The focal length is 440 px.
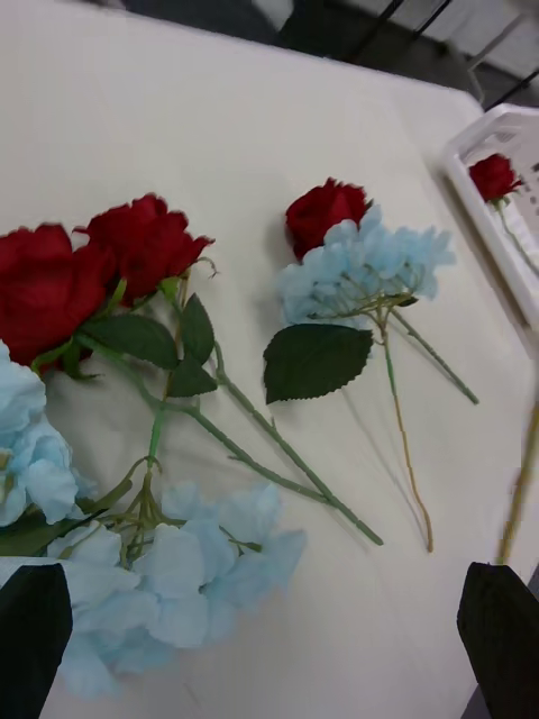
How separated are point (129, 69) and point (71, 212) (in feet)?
0.606

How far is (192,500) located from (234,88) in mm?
445

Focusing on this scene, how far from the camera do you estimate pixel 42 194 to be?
1.046ft

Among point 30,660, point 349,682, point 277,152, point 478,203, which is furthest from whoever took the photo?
point 478,203

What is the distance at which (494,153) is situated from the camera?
793 mm

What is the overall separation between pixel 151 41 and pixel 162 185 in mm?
180

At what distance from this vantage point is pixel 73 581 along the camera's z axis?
6.56 inches

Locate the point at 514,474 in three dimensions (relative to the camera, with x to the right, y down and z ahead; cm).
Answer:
(31.5, 14.6, 55.5)

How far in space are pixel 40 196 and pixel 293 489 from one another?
0.963 feet

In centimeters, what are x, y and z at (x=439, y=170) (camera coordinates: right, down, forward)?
(29.1, -32.1, 73.9)

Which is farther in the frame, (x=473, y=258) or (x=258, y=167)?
(x=473, y=258)

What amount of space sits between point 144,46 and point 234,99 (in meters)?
0.103

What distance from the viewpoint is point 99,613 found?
16.7 centimetres

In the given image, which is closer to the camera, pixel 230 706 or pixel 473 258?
pixel 230 706

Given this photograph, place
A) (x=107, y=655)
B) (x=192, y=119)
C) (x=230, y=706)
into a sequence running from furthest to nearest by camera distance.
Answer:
(x=192, y=119), (x=230, y=706), (x=107, y=655)

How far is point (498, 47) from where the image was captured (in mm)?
3298

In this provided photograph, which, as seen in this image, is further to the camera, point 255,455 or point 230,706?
point 255,455

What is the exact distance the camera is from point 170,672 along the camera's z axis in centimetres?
26.3

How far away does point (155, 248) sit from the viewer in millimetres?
285

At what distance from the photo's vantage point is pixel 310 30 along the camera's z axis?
2246 millimetres

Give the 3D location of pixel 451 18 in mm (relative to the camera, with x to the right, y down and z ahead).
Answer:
(1304, -2412, 3072)

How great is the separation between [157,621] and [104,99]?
0.404 m

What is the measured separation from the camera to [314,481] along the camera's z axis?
36.7 cm
